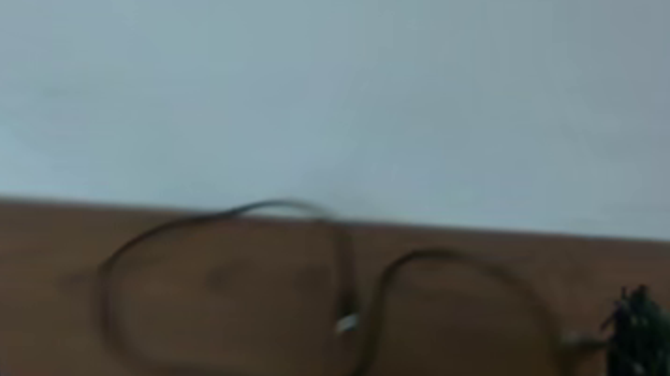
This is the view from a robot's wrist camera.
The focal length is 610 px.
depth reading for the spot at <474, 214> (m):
0.651
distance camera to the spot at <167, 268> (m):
0.579
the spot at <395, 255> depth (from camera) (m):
0.627
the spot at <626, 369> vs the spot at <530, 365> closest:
spot at <626, 369>
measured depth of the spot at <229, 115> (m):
0.557
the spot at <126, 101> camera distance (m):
0.544
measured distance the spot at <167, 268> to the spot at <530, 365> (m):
0.341
